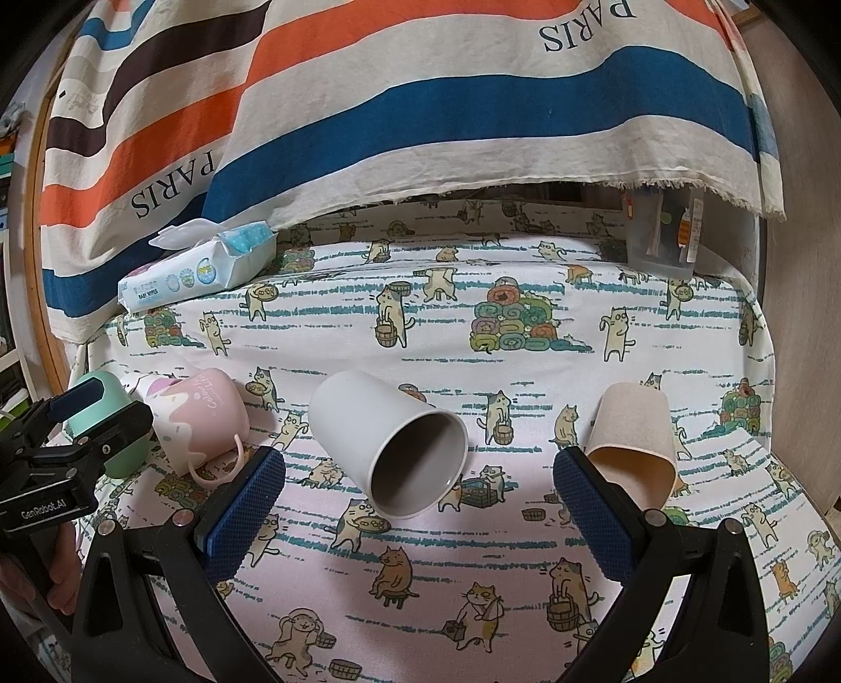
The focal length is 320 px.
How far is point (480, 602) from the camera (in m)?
0.141
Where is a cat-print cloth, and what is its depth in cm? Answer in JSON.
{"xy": [503, 314], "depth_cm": 25.6}
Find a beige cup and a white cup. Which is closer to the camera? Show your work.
Beige cup: pixel (632, 442), depth ≈ 16.2 cm
White cup: pixel (419, 465), depth ≈ 24.8 cm
Compare the depths: 16.2 < 24.8
Closer to the camera: beige cup
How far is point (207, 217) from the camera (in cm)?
32.7
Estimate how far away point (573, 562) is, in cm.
15.4
